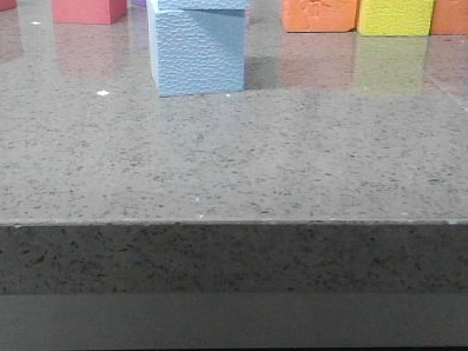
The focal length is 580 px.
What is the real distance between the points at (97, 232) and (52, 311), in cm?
6.7
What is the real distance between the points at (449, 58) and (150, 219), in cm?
40.1
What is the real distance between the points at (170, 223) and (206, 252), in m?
0.022
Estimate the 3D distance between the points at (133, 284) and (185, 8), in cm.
18.4
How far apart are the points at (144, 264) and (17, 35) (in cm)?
46.9
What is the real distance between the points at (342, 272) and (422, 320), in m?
0.069
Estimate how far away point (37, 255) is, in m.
0.261
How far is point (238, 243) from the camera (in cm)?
25.9
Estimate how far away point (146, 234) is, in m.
0.258
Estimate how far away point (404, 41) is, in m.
0.531
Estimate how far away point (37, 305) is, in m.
0.295
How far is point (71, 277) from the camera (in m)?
0.266
